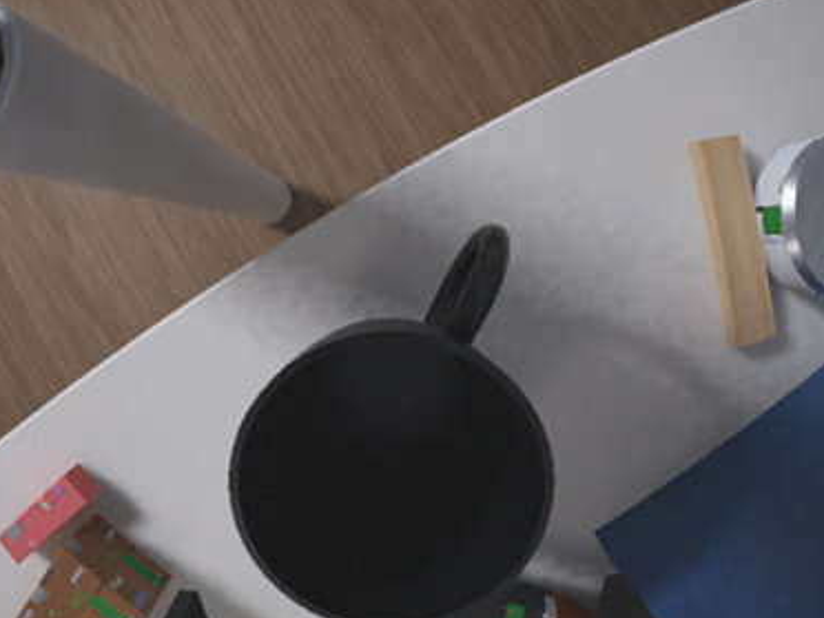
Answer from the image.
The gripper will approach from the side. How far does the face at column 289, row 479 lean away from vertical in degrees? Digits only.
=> 5
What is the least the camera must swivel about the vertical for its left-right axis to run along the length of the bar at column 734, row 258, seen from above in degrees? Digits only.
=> 75
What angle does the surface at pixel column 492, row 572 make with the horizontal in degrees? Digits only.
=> 88
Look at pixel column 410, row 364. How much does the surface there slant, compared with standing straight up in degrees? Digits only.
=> 90
